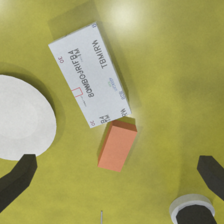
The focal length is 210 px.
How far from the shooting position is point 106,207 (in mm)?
469

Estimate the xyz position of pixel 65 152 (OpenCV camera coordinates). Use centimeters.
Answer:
(-8.9, 7.8, 39.9)

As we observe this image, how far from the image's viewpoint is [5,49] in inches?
12.19

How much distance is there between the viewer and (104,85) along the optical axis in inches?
11.87

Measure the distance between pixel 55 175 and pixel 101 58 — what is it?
0.266 metres

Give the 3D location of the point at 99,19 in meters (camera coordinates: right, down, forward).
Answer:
(-0.018, -0.131, 0.297)

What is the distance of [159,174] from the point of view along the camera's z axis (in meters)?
0.429

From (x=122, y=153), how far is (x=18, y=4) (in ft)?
0.922

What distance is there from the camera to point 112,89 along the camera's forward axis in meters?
0.305

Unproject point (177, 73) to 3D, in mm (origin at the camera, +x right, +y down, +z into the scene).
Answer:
(101, -61, 337)

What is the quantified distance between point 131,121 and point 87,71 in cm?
12.9

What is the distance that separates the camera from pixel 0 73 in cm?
32.5

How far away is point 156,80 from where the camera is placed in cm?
34.1

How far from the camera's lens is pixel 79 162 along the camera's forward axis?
41.0 cm

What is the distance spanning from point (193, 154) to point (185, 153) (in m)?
0.016

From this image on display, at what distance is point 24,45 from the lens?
0.308 meters
